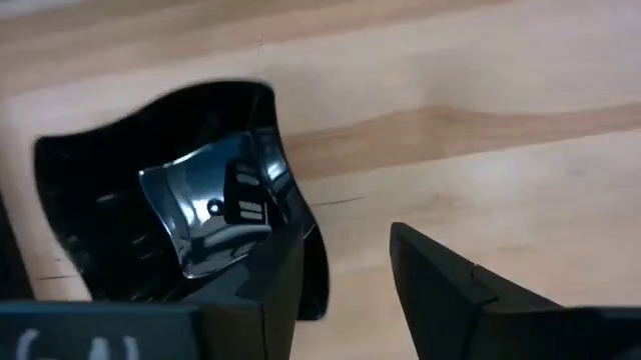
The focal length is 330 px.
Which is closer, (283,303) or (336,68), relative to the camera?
(283,303)

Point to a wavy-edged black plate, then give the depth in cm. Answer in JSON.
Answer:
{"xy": [151, 190], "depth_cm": 13.2}

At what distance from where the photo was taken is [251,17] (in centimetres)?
13.6

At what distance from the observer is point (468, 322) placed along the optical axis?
6.1 centimetres

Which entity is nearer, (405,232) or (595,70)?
(405,232)

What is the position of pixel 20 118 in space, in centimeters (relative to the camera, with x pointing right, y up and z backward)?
(-13.6, 2.9, -14.4)

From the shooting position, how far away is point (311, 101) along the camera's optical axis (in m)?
0.14

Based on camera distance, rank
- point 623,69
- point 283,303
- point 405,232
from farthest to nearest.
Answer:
point 623,69 → point 405,232 → point 283,303

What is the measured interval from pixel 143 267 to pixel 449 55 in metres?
0.16

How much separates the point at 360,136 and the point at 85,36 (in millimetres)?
126

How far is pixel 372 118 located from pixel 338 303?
8.7cm

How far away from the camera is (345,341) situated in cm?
15.5

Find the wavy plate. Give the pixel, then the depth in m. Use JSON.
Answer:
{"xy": [210, 208], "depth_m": 0.134}

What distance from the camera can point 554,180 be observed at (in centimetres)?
14.2

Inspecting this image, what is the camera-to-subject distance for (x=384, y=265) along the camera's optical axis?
150 millimetres

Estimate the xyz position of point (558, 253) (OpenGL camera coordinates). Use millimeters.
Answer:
(108, -32, -147)

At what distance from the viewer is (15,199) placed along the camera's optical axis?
0.15 metres

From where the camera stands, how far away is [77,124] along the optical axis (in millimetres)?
144

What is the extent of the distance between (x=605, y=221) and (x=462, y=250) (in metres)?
0.07
